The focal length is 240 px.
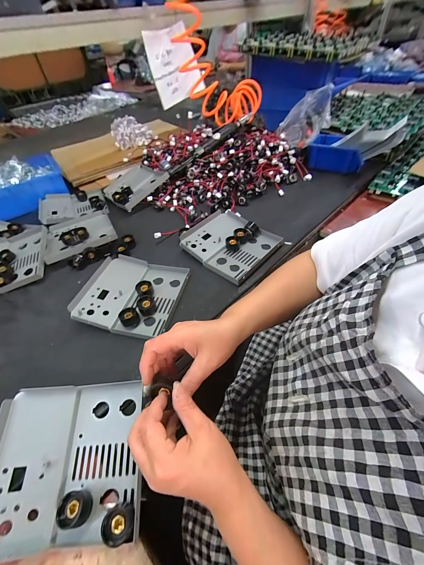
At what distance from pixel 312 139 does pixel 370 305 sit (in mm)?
755

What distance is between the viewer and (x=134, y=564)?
237 millimetres

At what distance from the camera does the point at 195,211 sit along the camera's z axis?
60.0 cm

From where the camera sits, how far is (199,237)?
529mm

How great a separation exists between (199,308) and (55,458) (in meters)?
0.269

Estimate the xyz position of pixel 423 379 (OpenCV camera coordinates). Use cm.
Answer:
(13.3, 6.1, 15.0)

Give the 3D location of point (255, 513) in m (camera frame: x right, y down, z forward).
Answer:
(0.037, 0.198, 0.203)

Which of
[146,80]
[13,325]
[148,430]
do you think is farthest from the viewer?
[146,80]

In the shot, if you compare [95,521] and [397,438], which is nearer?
[397,438]

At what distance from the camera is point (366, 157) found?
0.676 metres

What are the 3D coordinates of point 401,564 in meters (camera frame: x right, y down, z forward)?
(0.105, 0.156, 0.131)

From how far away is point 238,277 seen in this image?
44.9 centimetres

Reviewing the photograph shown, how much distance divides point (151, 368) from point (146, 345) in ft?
0.082

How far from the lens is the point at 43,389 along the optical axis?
0.996ft

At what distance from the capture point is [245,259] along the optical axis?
493 mm

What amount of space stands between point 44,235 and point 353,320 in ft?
2.226

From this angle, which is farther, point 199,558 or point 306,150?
point 306,150

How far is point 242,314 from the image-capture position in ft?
0.968

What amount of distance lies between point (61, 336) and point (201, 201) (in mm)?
471

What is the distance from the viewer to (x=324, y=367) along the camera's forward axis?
22.7 cm

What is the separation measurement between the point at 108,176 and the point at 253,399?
0.820m

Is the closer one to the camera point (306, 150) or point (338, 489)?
point (338, 489)

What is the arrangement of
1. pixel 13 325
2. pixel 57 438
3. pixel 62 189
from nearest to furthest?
pixel 57 438
pixel 13 325
pixel 62 189
